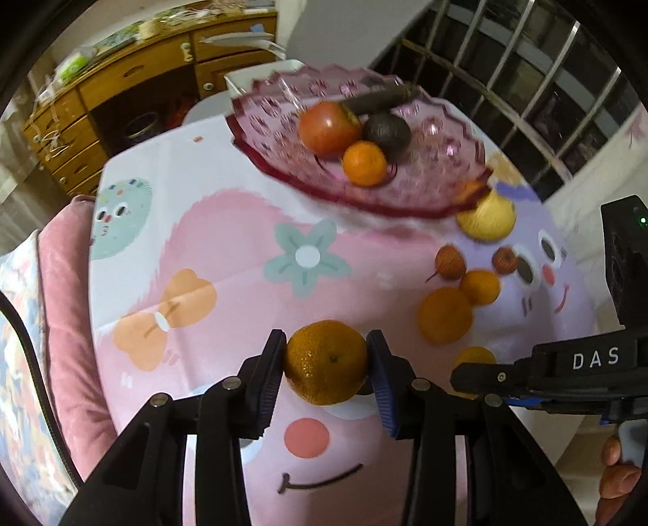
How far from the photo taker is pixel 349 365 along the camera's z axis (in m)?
0.099

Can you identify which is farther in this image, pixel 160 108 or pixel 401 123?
pixel 160 108

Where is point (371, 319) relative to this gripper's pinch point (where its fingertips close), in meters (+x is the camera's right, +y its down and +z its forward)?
(0.040, 0.001, 0.067)

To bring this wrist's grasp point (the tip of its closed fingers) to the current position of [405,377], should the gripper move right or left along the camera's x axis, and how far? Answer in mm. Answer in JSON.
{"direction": "right", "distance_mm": 31}

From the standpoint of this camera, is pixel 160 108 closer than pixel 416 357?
No

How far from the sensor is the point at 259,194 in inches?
9.16

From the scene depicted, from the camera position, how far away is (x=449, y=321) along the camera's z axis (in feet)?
0.555

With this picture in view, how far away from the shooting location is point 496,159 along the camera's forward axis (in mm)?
330

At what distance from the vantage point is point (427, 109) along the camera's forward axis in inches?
10.12

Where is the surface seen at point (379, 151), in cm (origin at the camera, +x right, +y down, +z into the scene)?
(5.6, -12.0, 21.9)

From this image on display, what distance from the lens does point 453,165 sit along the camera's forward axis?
230 millimetres

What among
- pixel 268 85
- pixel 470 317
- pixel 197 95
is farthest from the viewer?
pixel 197 95

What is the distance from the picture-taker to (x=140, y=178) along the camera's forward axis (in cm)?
22.8

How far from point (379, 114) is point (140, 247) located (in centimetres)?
28.2

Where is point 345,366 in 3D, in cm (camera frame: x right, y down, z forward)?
(0.9, 3.8, 9.8)

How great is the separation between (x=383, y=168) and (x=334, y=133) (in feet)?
0.192

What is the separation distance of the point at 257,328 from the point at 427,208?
0.507 feet

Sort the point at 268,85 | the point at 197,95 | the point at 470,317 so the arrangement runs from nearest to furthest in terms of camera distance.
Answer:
1. the point at 470,317
2. the point at 268,85
3. the point at 197,95

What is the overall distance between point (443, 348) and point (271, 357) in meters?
0.162

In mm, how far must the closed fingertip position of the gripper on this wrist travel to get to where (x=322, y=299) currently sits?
70

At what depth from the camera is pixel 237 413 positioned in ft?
0.223

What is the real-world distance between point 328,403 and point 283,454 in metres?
0.095

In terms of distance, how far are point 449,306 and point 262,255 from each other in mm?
157

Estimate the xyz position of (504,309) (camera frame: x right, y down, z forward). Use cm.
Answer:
(19.5, 3.7, 21.6)

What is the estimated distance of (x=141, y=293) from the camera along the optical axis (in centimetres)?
18.0

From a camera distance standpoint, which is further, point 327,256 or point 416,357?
point 327,256

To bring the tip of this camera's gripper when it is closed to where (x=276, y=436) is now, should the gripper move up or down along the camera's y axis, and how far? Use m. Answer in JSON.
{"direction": "down", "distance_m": 0.085}
